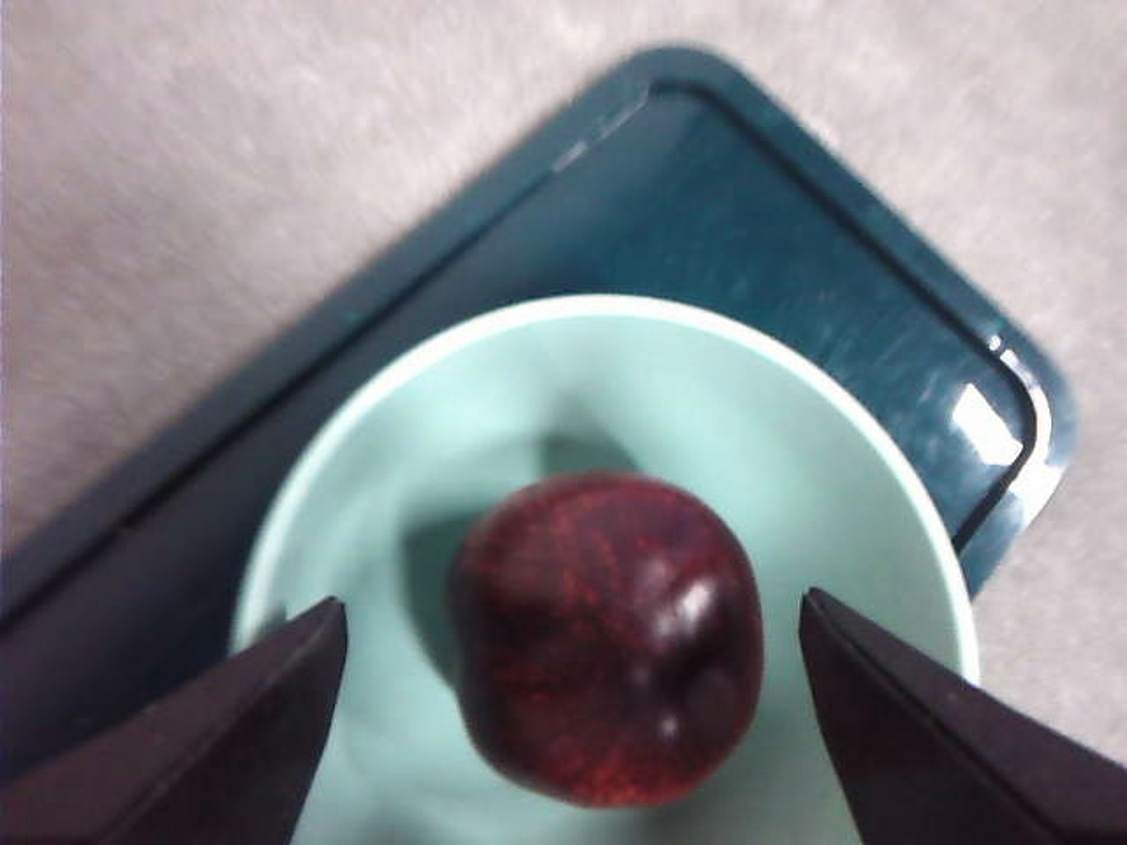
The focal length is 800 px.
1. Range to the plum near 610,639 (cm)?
12.0cm
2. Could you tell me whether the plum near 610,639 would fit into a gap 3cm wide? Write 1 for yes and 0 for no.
0
